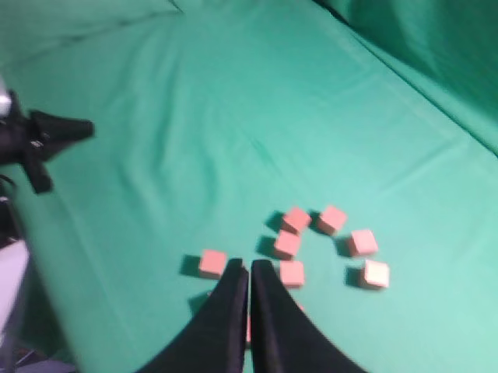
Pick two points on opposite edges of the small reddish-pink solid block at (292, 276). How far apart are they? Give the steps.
True size ≈ 3.5 cm
Edge pixels: (291, 260), (293, 287)
Size in the image = √((293 - 291)² + (287 - 260)²) = 27 px
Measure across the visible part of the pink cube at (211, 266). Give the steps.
True size ≈ 3.6 cm
Edge pixels: (209, 277), (215, 251)
Size in the image = √((215 - 209)² + (277 - 251)²) = 27 px
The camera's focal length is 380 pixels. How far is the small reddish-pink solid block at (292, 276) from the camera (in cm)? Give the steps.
Depth = focal length · true size / size in the image = 380 · 3.5 / 27 = 49.3 cm
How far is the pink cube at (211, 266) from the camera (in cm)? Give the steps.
Depth = focal length · true size / size in the image = 380 · 3.6 / 27 = 50.7 cm
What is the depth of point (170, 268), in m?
0.54
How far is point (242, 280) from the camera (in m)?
0.10
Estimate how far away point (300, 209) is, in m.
0.57
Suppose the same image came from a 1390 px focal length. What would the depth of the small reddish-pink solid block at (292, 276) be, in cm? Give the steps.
Depth = focal length · true size / size in the image = 1390 · 3.5 / 27 = 180.2 cm
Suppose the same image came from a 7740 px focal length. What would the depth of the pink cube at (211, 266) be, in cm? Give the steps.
Depth = focal length · true size / size in the image = 7740 · 3.6 / 27 = 1032.0 cm
